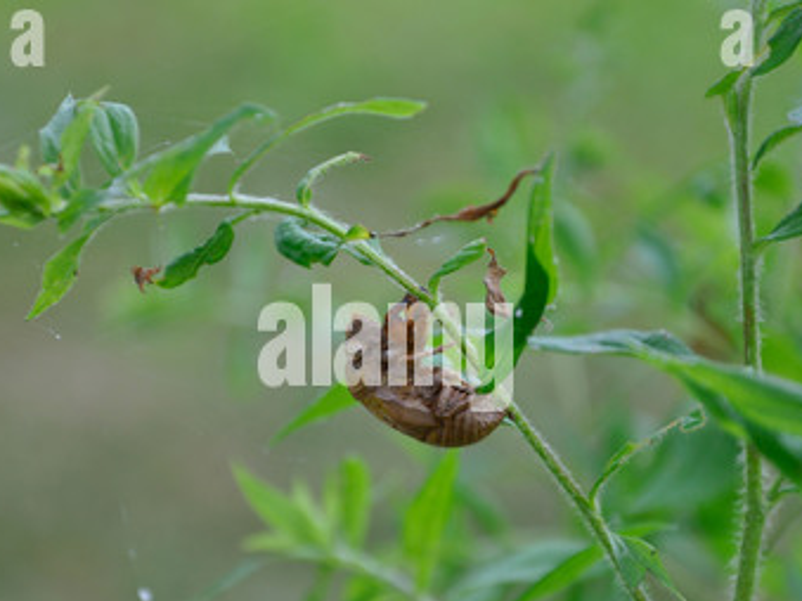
Query: How far from the camera would you say the green stem seen at (x=519, y=422) is? Tell me briefly.
Result: Somewhere near 26.5cm.
Query: Please report the distance between the lens and the green leaf seen at (x=734, y=384). Tell me briefly.
Result: The green leaf seen at (x=734, y=384) sits about 23.1cm away.
Query: Range to the brown insect shell seen at (x=415, y=384)? Tell me briefly.
Result: 27.5cm or so.
Query: For this image, determine the depth of the spot at (x=429, y=507). Tell me briefly.
Result: Maybe 35.6cm.
Query: Could you estimate how far the spot at (x=294, y=223) is from the camera? Tell me briefly.
Result: That's 26.3cm.
Query: If you measured straight from the spot at (x=490, y=372) to the spot at (x=429, y=507) with a ruler, what would you get? Tell me briefly.
Result: About 9.9cm apart.
Query: What depth would a depth sensor at the camera report for the spot at (x=450, y=408)? Tell me briefly.
Result: About 27.2cm.
